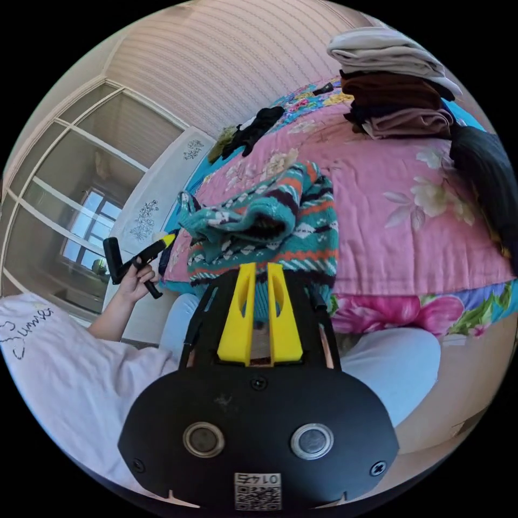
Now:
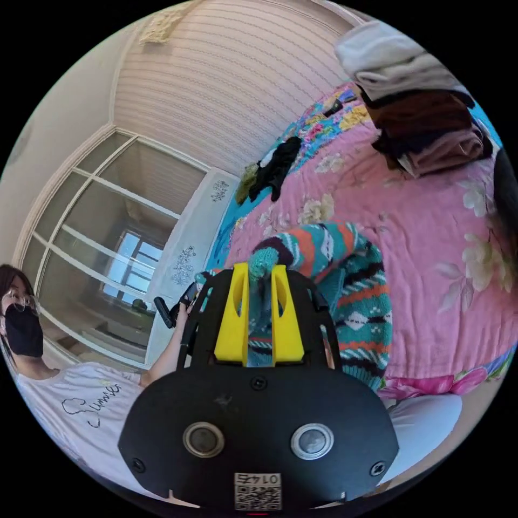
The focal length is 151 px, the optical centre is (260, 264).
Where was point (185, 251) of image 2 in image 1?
[148, 205]
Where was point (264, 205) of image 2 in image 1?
[234, 161]
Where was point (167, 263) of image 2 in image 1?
[128, 216]
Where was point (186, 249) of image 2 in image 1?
[150, 203]
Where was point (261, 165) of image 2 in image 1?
[241, 128]
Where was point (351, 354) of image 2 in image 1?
[298, 266]
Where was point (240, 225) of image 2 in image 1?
[207, 180]
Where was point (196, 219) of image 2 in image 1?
[164, 174]
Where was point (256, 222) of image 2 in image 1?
[223, 175]
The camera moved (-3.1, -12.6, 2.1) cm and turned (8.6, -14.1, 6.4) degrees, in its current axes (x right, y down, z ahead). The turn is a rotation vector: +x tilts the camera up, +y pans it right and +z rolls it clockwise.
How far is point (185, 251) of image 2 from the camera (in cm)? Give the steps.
In image 1: (148, 205)
Lens distortion: too large to triangulate
Depth by eye ≈ 132.3 cm
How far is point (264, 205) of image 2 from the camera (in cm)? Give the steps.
In image 1: (234, 161)
Lens distortion: too large to triangulate
Depth by eye ≈ 80.4 cm
